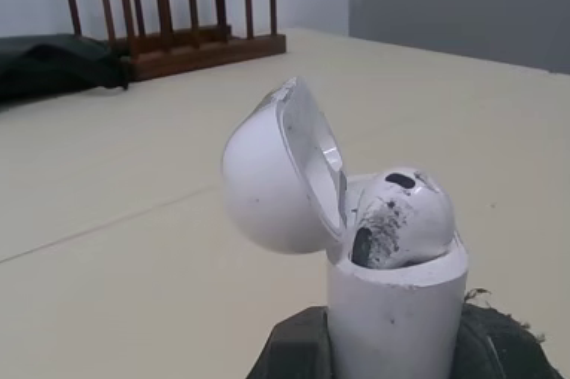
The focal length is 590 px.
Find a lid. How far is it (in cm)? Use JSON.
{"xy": [285, 177], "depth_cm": 7.2}
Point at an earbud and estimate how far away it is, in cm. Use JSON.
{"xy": [404, 229], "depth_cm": 7.7}
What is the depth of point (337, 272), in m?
0.079
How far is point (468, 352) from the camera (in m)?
0.080
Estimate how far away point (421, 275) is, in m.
0.076
